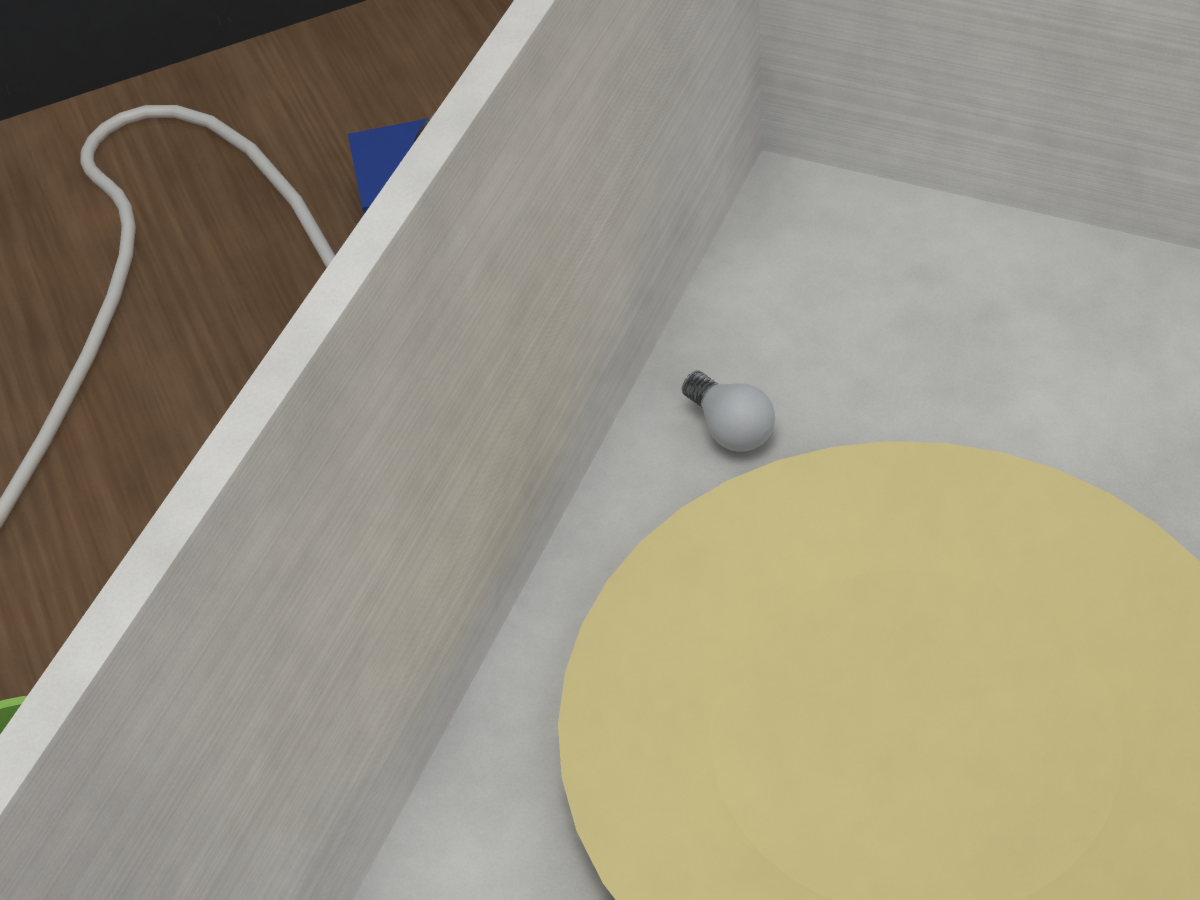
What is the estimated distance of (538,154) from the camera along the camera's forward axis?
0.674m

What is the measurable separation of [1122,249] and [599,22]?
0.286m

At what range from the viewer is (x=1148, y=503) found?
2.551 feet

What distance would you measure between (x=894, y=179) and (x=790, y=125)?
52mm

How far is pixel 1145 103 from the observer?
2.682 ft

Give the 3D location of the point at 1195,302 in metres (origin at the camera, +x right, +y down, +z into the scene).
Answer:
(0.245, -0.061, 0.842)

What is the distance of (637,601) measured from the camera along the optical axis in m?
0.749

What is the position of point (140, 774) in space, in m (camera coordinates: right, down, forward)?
(-0.119, 0.084, 0.531)

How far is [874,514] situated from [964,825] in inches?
5.17

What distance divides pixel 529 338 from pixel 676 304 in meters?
0.163

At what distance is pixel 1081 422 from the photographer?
806 mm

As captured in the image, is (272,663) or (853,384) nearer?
(272,663)

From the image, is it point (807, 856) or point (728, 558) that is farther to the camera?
point (728, 558)

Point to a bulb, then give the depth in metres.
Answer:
(732, 411), 0.790 metres

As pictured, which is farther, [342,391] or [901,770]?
[901,770]

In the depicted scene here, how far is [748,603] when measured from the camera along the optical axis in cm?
75.3

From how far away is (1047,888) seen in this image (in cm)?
67.3

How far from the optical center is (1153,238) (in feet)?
2.846
